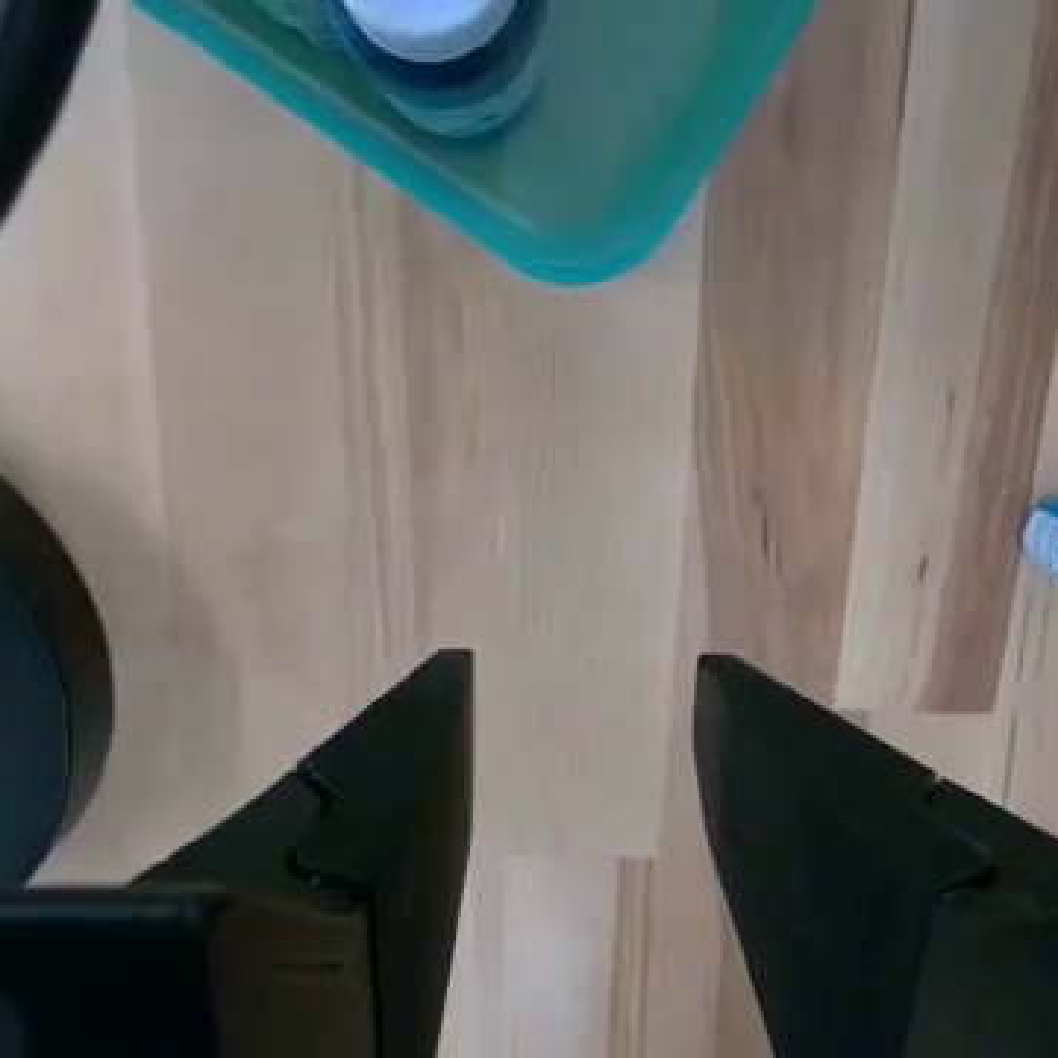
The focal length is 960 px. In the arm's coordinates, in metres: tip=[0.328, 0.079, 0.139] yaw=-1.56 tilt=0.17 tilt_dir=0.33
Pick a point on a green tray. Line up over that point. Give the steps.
Green tray: pixel (571, 189)
Going straight down, the gripper lands at: (585, 511)
Offset right in the picture ≈ -0.003 m
Offset up in the picture ≈ 0.078 m
Picture right, in the arm's axes = (cos(yaw), sin(yaw)) = (cos(-1.56), sin(-1.56)) = (0.011, -1.000)
Picture up, in the arm's axes = (-sin(yaw), cos(yaw)) = (1.000, 0.011)
Move = offset right · picture right + offset up · picture up = -0.003 · (0.011, -1.000) + 0.078 · (1.000, 0.011) = (0.078, 0.004) m
Goal = tip + move = (0.328, 0.079) + (0.078, 0.004) = (0.406, 0.083) m
Distance to move = √(0.078² + 0.004²) = 0.078 m
Already lined up (within 0.02 m)? 0.078 ≥ 0.02, so no
